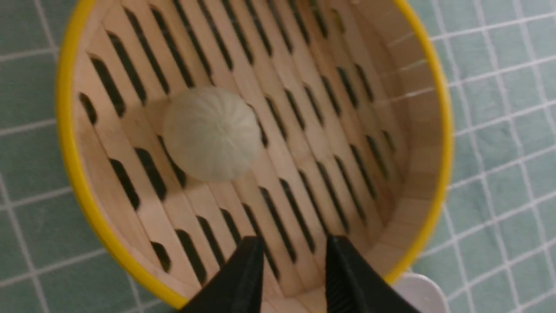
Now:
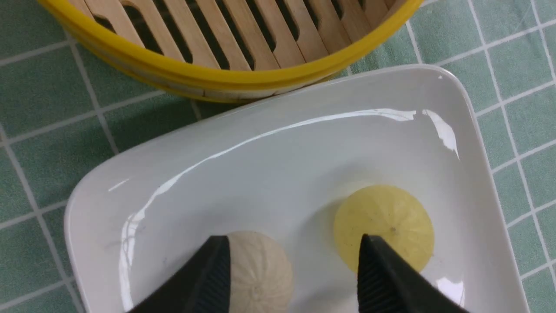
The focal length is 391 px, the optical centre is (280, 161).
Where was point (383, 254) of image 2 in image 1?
on the gripper
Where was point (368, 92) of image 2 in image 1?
hidden
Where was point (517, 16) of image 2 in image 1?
[479, 211]
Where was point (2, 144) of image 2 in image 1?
out of view
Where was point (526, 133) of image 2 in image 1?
[484, 311]
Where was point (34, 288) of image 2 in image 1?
out of view
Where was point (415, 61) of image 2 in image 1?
hidden
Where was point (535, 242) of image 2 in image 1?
out of view
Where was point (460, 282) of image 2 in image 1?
out of view
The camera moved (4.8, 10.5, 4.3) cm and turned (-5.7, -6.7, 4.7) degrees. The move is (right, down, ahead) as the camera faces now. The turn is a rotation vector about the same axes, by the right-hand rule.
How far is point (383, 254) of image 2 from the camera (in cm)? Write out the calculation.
Match in image 1: it moves with the camera, so can't triangulate
Depth by eye ≈ 10.4 cm
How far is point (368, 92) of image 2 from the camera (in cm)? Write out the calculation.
Match in image 1: hidden, so can't triangulate
Depth by eye ≈ 24.8 cm
